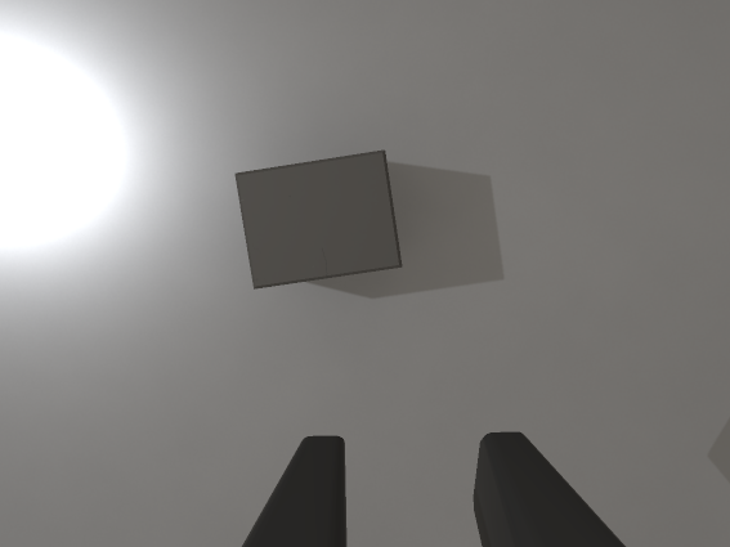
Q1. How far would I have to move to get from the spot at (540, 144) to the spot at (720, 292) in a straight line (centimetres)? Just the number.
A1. 7.4

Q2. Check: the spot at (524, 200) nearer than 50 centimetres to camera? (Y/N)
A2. Y

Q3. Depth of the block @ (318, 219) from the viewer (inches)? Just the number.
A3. 6.7

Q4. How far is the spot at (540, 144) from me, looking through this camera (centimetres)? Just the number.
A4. 20.5

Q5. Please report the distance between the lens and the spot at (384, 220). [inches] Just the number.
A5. 6.7

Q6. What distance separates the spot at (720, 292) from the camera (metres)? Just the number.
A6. 0.208

